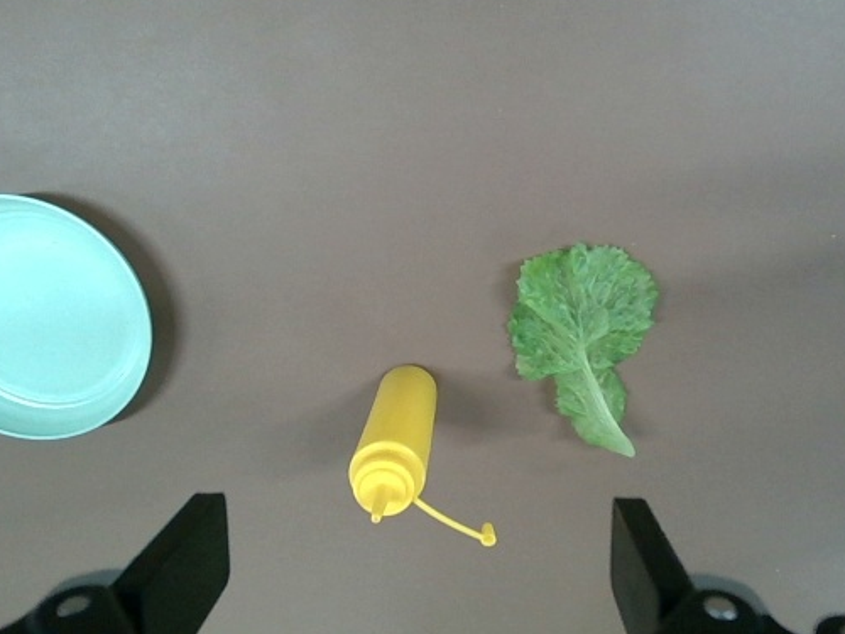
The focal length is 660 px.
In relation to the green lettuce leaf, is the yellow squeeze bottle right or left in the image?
Left
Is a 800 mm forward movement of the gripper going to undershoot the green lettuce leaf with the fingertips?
No
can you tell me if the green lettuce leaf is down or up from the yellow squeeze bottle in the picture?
Up
